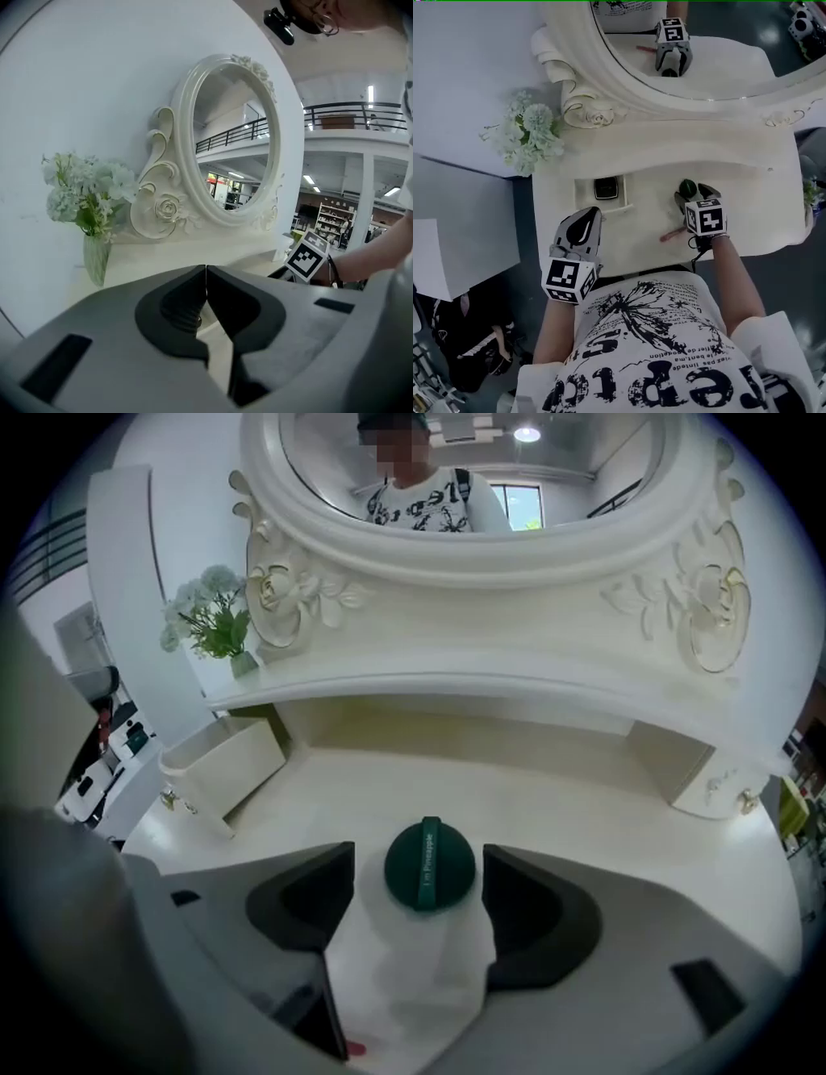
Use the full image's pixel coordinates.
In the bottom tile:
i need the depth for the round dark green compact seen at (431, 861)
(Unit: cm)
9.6 cm
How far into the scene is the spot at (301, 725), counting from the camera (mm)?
205 mm
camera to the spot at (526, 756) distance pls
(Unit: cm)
17.2 cm
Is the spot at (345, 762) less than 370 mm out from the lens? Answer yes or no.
Yes
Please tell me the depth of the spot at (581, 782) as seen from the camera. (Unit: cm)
13.9 cm
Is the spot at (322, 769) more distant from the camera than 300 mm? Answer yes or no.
No
